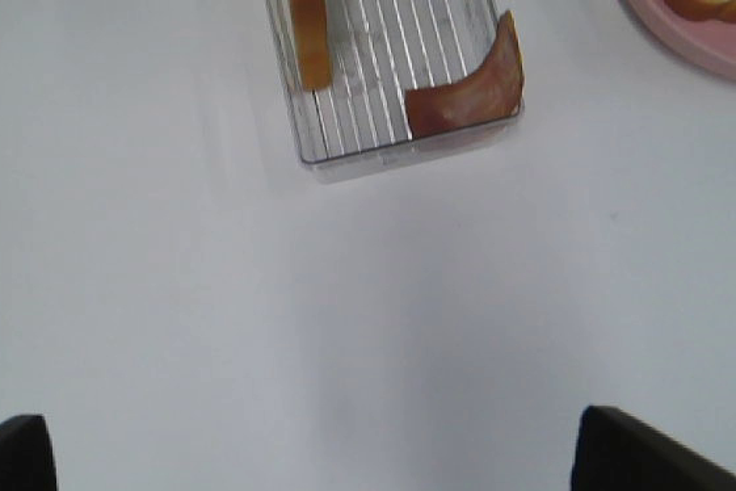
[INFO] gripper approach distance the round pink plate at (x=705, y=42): 31.5 centimeters
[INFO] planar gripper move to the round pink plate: right by 24.0 centimeters / up by 7.0 centimeters
